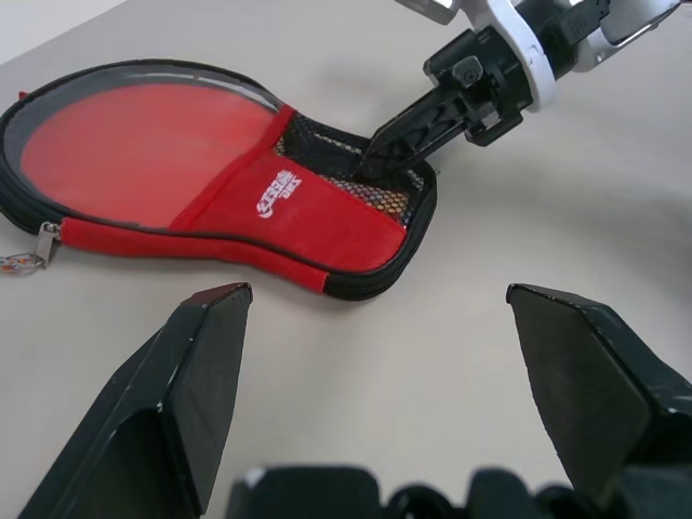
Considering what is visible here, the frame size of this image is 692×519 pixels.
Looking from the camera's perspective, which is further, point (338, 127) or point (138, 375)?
point (338, 127)

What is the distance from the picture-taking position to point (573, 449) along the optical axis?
7.5cm

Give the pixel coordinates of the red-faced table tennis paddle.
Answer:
(129, 135)

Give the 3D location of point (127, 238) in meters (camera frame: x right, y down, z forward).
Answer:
(-0.113, -0.012, 0.218)

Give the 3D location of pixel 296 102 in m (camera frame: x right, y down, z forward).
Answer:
(-0.038, -0.122, 0.327)

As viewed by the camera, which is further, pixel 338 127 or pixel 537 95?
pixel 338 127

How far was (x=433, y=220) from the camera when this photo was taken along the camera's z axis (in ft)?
0.855

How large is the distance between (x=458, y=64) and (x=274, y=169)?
0.116 meters

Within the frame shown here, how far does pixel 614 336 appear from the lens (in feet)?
0.228

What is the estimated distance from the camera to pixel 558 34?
21.5 cm

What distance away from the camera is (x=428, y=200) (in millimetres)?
258

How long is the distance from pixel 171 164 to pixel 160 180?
0.60 inches

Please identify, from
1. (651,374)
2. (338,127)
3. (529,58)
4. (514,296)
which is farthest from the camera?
(338,127)

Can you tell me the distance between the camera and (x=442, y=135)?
24.7 cm

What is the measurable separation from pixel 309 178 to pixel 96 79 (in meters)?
0.193

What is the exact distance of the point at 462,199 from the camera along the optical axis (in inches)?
10.79

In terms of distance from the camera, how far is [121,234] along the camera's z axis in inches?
8.59
